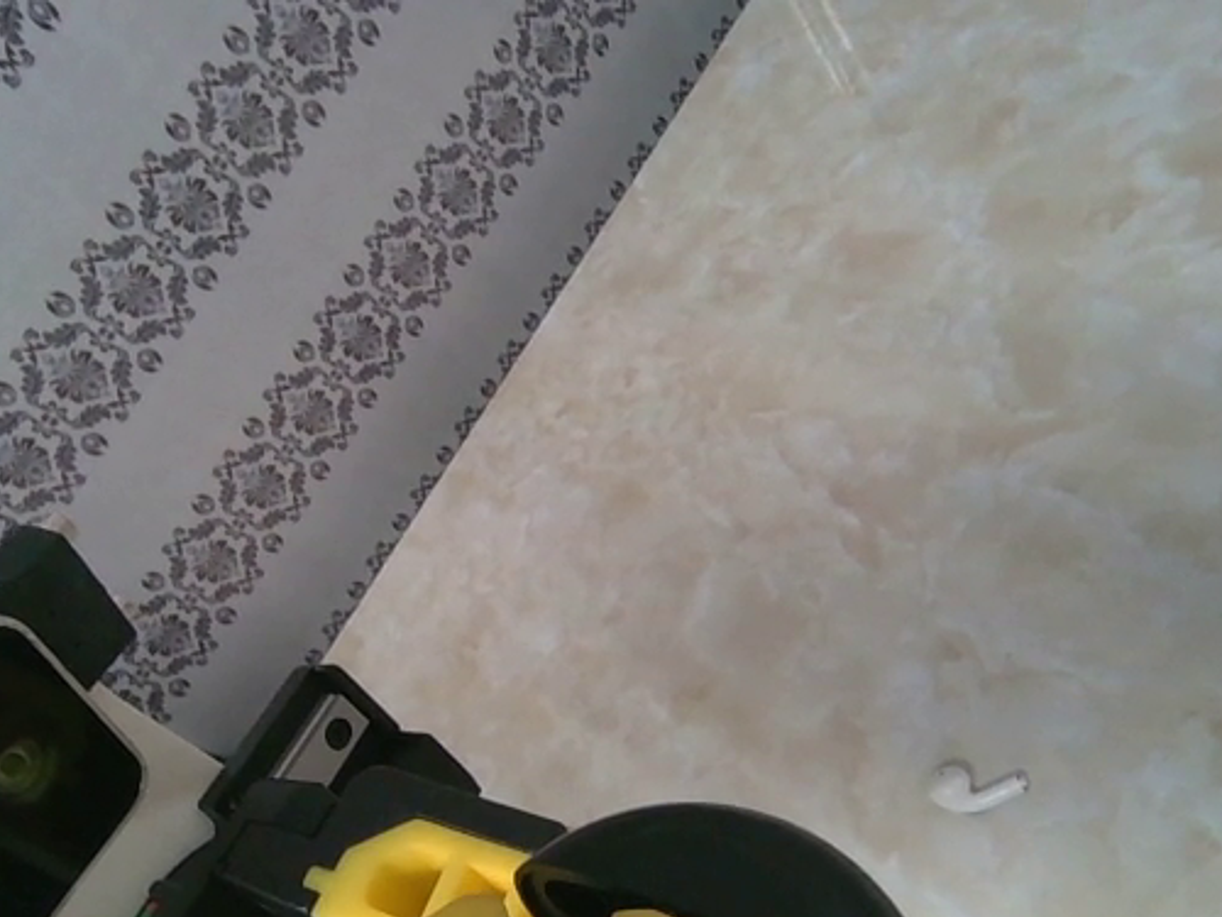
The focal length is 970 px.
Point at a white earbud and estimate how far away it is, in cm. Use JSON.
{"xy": [976, 788], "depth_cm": 35.0}
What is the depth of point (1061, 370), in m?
0.40
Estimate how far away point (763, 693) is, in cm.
42.3
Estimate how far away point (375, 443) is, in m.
0.68
